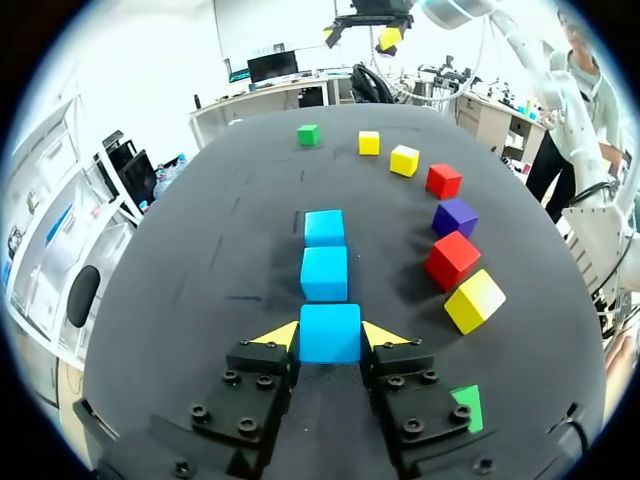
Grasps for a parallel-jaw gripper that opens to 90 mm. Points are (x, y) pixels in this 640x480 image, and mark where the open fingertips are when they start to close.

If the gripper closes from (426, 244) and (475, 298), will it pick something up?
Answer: No

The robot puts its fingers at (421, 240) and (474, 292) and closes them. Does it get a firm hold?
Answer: No

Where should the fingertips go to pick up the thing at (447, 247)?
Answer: [[403, 268], [481, 259]]

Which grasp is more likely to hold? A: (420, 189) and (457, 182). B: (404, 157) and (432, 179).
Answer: A

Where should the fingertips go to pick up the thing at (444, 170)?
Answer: [[420, 188], [462, 186]]

